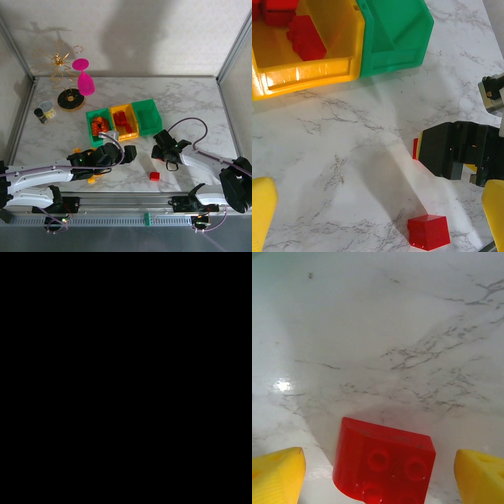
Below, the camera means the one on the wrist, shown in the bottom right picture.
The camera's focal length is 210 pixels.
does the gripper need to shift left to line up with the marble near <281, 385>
yes
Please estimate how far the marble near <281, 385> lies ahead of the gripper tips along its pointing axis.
0.032 metres
